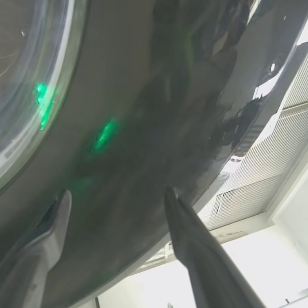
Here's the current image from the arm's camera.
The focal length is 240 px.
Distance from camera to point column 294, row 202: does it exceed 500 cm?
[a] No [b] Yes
[a] No

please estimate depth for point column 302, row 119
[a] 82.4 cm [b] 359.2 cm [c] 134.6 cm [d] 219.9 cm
[d] 219.9 cm

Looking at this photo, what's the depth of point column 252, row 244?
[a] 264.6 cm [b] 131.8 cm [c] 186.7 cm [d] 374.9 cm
[a] 264.6 cm

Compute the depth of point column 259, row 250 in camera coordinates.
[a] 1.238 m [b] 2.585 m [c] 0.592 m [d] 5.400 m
[b] 2.585 m

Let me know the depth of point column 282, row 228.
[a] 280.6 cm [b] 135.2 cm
[a] 280.6 cm

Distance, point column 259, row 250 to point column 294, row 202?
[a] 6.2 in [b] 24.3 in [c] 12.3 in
[b] 24.3 in

